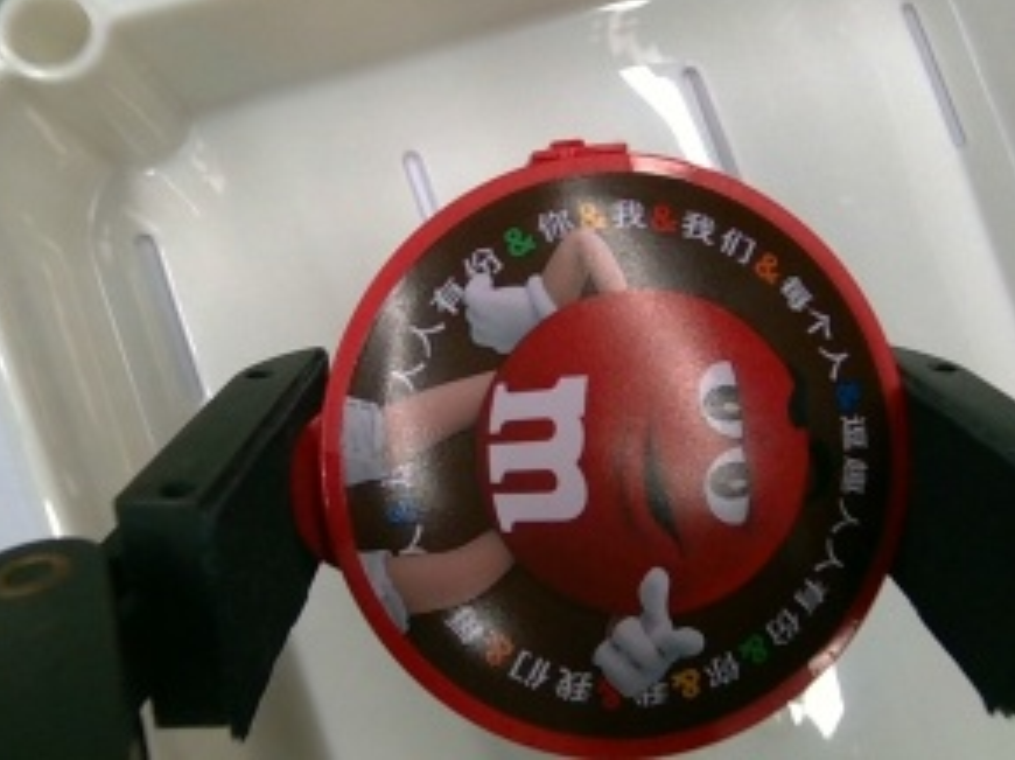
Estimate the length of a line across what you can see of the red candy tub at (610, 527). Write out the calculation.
Real size ≈ 6.1 cm
Opposite edges: (405, 246), (825, 667)
Size in the image = √((825 − 405)² + (667 − 246)²) = 595 px
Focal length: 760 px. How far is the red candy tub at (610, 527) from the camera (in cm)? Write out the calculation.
Depth = focal length × real size / size in the image = 760 × 6.1 / 595 = 7.8 cm
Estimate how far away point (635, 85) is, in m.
0.168
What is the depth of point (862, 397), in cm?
8.0
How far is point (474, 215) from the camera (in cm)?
7.8
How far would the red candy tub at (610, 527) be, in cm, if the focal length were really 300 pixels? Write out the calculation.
Depth = focal length × real size / size in the image = 300 × 6.1 / 595 = 3.1 cm
